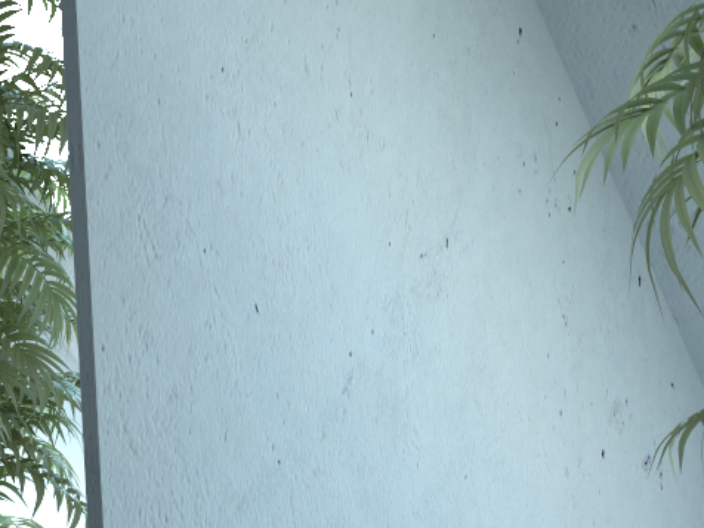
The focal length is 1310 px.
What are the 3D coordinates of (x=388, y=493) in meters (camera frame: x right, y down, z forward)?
(0.06, 0.36, 2.08)

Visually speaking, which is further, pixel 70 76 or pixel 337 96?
pixel 337 96

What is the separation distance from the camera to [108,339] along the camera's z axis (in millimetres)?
1669

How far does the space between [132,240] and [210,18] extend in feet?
1.12

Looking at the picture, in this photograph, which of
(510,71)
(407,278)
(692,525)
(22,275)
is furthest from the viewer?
(692,525)

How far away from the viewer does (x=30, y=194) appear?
1603 millimetres

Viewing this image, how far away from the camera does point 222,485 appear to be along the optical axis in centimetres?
181

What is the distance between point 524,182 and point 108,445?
1.02 meters

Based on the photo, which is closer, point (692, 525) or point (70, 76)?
point (70, 76)

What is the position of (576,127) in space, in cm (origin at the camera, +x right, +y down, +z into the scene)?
(43, -26, 252)

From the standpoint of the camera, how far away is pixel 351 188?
2.03 meters

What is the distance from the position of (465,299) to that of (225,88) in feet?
2.07

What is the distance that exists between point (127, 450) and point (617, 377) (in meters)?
1.24

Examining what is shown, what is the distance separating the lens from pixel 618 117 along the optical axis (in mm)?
1418

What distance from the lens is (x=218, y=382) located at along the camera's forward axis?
181 centimetres

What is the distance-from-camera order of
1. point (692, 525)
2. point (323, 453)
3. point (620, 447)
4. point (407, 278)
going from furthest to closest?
point (692, 525) → point (620, 447) → point (407, 278) → point (323, 453)

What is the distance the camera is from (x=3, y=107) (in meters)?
1.58

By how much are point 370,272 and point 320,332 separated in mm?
147

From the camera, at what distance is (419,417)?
7.02 feet

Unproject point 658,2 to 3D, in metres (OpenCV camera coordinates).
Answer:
(0.54, -0.46, 2.29)

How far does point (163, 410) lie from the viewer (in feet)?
5.69

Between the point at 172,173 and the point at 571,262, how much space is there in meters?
1.00

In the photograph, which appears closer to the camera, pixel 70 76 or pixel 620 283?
pixel 70 76
